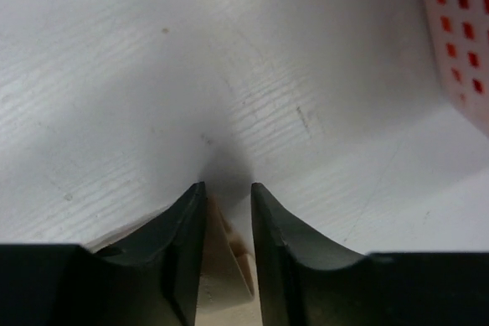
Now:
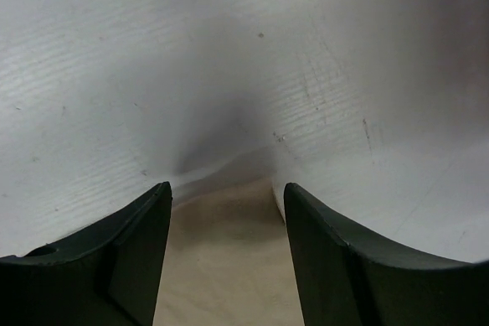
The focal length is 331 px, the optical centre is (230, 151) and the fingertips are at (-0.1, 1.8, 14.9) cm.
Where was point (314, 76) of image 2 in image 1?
[234, 68]
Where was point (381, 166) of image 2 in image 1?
[326, 156]
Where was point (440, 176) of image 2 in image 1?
[390, 159]
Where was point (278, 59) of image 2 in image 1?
[190, 54]
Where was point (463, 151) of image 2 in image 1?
[409, 128]
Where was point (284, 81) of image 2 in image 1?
[203, 78]
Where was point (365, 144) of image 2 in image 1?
[305, 134]
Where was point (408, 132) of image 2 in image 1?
[348, 116]
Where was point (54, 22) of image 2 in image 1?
out of view
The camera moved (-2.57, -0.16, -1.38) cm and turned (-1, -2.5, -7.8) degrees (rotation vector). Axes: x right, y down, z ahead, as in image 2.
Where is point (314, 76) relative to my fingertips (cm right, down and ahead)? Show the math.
In image 1: (234, 68)
Lens distortion: small
Corrected for the turn = (234, 68) rotated by (1, 2.5, 7.8) degrees = (260, 64)
Shift in x = 260 - 314 = -54 px
Pixels from centre = 260 - 230 = 30 px
Depth = (focal length * move right - pixels from centre * move ahead) / shift = (331 * (-2.57) - 30 * (-1.38)) / (-54) = (-850.67 - (-41.4)) / (-54) = -809.27 / (-54) = 15.0 cm
Right of the camera = (x - centre x) * depth / focal length = (314 - 230) * 15.0 / 331 = 3.8 cm
Down from the camera = (y - centre y) * depth / focal length = (76 - 151) * 15.0 / 331 = -3.4 cm
Offset = (right, down, depth) - fingertips = (3.8, -3.4, 15.0) - (-0.1, 1.8, 14.9) = (3.9, -5.2, 0.1) cm
Between the fingers? no
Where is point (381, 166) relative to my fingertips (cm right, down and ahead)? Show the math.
In image 1: (326, 156)
Lens distortion: small
Corrected for the turn = (326, 156) rotated by (1, 2.5, 7.8) degrees = (341, 164)
Shift in x = 341 - 381 = -40 px
Pixels from centre = 341 - 230 = 111 px
Depth = (focal length * move right - pixels from centre * move ahead) / shift = (331 * (-2.57) - 111 * (-1.38)) / (-40) = (-850.67 - (-153.18)) / (-40) = -697.49 / (-40) = 17.4 cm
Right of the camera = (x - centre x) * depth / focal length = (381 - 230) * 17.4 / 331 = 7.9 cm
Down from the camera = (y - centre y) * depth / focal length = (166 - 151) * 17.4 / 331 = 0.8 cm
Offset = (right, down, depth) - fingertips = (7.9, 0.8, 17.4) - (-0.1, 1.8, 14.9) = (8.0, -1.0, 2.5) cm
Between the fingers? no
